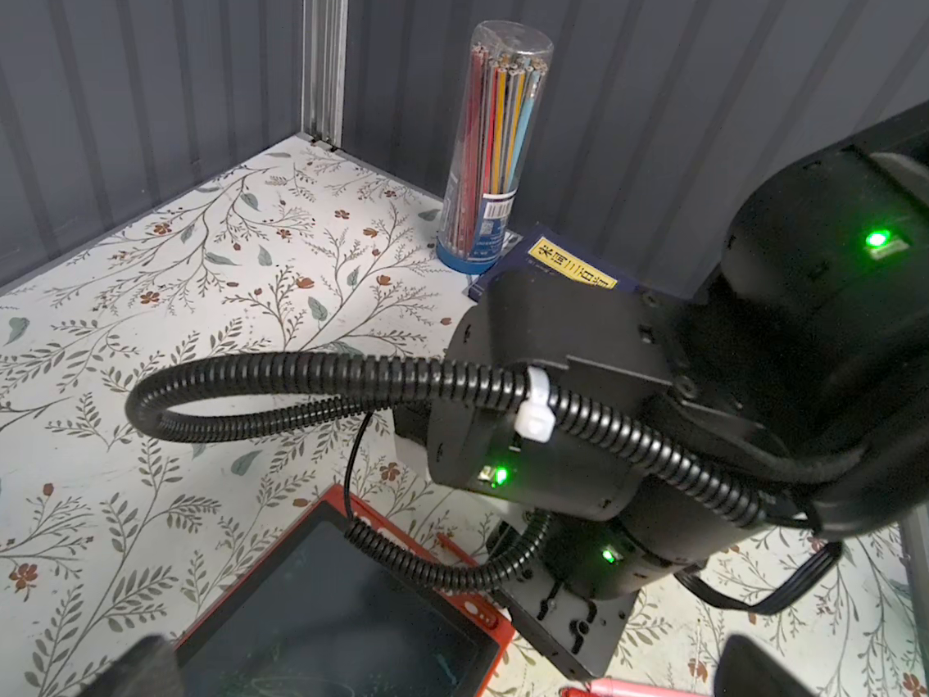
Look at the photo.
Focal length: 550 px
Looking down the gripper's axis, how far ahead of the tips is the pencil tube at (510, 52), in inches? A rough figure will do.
Estimated 17 in.

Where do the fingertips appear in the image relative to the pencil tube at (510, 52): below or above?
In the image, the fingertips are below the pencil tube at (510, 52).

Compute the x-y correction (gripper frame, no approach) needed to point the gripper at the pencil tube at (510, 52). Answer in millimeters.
Move 55 mm to the right and 88 mm up.

